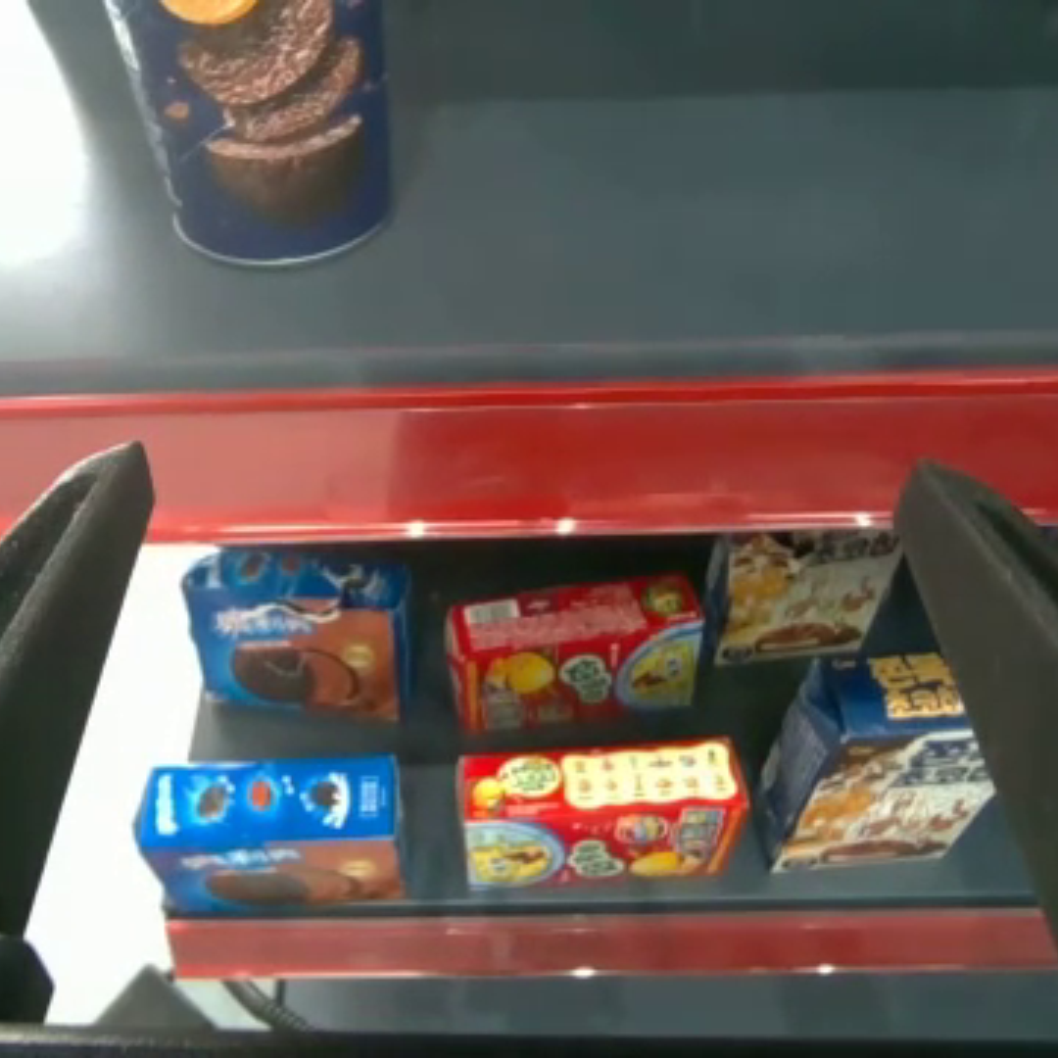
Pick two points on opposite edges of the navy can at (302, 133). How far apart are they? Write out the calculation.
True size ~ 6.1 cm
Opposite edges: (151, 133), (386, 133)
Apparent size = 386 - 151 = 235 px
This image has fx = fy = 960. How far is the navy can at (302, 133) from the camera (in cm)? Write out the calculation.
Depth = focal length * true size / apparent size = 960 * 6.1 / 235 = 24.9 cm
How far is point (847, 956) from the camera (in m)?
0.551
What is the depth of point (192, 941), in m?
0.535
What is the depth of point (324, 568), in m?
0.567
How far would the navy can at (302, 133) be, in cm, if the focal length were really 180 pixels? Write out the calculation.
Depth = focal length * true size / apparent size = 180 * 6.1 / 235 = 4.7 cm
